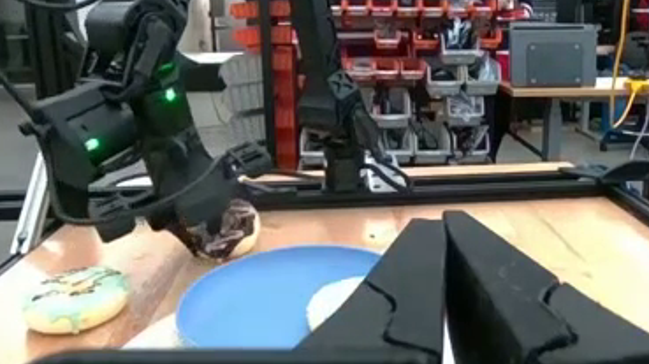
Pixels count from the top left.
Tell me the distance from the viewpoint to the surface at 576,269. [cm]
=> 55.3 centimetres
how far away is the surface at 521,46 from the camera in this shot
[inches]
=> 82.9 inches
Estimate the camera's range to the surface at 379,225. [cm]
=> 70.2 centimetres
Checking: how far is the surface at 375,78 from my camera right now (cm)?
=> 219.8 centimetres
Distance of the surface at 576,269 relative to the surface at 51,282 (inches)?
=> 19.4 inches
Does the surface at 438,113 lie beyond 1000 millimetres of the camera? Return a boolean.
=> true
